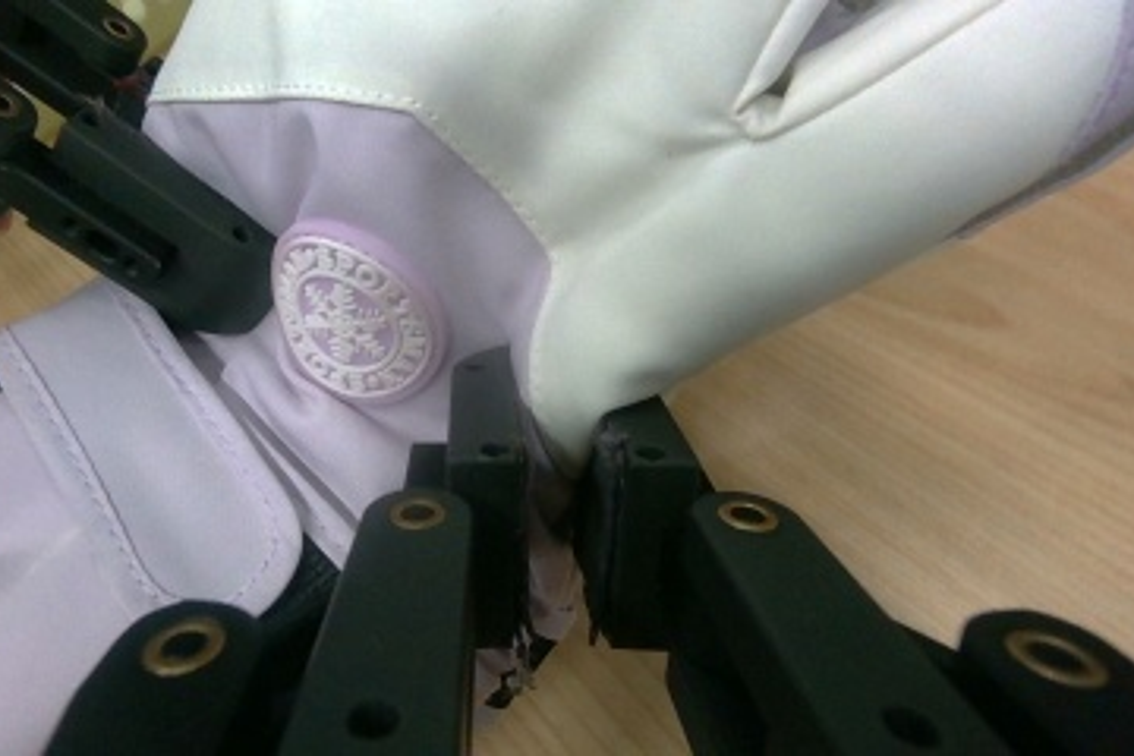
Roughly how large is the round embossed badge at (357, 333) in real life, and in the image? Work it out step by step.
Physical size ≈ 2.3 cm
Endpoints: (357, 234), (357, 398)
Apparent size = 398 - 234 = 164 px
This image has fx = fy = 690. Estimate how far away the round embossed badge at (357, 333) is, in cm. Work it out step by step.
Distance = focal length * physical size / apparent size = 690 * 2.3 / 164 = 9.7 cm
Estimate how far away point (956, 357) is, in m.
0.187
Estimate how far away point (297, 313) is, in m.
0.098
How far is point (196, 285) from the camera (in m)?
0.100
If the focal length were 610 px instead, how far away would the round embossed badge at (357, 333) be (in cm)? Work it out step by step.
Distance = focal length * physical size / apparent size = 610 * 2.3 / 164 = 8.6 cm
